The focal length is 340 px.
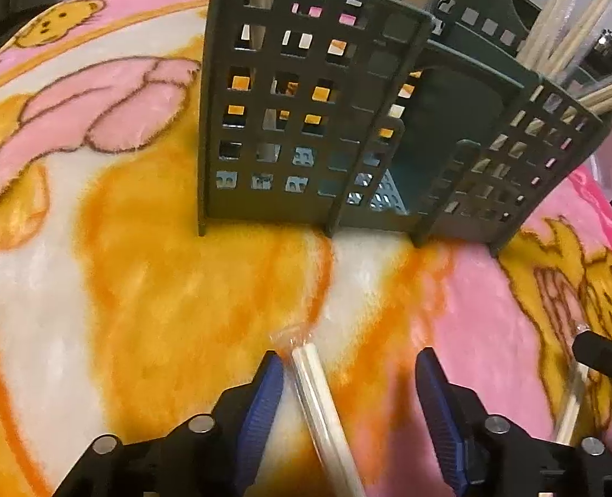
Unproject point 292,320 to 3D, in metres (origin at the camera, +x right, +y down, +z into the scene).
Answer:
(-0.006, 0.028, 0.130)

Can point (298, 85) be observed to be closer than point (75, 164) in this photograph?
Yes

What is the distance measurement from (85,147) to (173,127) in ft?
0.179

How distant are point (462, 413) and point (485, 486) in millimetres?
23

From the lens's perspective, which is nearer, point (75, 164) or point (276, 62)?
point (276, 62)

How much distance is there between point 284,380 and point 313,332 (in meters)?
0.023

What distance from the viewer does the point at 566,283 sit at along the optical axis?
194 millimetres

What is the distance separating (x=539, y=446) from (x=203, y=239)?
0.463 feet

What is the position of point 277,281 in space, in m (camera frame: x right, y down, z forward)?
(-0.012, 0.013, 0.138)

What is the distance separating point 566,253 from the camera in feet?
0.692

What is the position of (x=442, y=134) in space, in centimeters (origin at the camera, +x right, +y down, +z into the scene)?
(6.6, -5.8, 15.1)

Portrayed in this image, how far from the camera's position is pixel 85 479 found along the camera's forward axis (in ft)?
0.170

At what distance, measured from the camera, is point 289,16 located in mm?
80

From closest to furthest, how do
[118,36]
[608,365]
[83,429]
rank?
1. [83,429]
2. [608,365]
3. [118,36]

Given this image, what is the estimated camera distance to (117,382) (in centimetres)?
9.9

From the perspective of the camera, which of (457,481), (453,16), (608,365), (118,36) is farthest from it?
(118,36)

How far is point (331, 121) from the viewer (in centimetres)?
11.4

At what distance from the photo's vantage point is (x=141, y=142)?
0.169 meters

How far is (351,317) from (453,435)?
2.85 inches

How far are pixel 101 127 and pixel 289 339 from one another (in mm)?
171

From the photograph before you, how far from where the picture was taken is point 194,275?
131 mm

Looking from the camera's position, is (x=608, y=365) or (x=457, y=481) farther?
(x=608, y=365)

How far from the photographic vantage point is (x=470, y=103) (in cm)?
13.0
